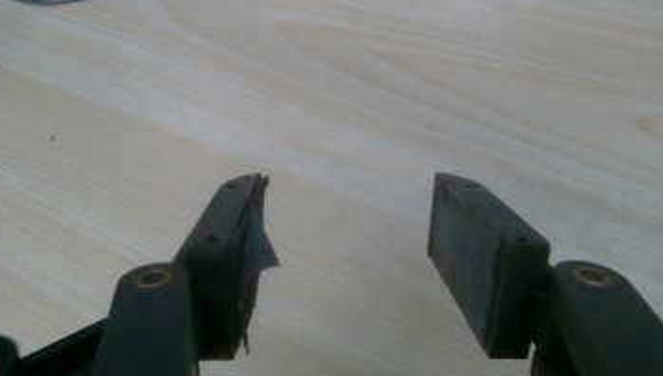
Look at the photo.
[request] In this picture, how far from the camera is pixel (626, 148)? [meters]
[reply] 0.153 m, roughly.
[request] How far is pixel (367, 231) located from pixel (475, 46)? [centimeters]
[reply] About 9.0 cm.
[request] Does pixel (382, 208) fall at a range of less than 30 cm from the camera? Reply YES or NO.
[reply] YES.
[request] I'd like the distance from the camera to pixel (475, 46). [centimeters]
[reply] Pixel (475, 46) sits about 17.2 cm away.
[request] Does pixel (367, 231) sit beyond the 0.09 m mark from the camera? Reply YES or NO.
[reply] YES.
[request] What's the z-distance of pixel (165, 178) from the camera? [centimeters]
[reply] 17.4 cm from the camera.
